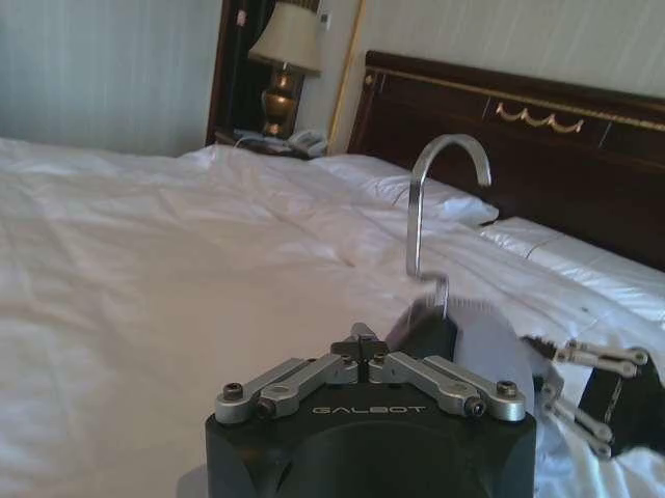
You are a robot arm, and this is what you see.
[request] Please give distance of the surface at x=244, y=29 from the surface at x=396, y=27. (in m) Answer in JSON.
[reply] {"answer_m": 1.72}
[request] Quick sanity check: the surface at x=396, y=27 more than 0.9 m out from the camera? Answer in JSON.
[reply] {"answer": true}
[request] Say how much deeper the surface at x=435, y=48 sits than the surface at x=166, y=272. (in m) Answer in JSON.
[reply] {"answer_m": 1.25}
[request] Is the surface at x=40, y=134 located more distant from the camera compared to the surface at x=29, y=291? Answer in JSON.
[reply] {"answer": true}
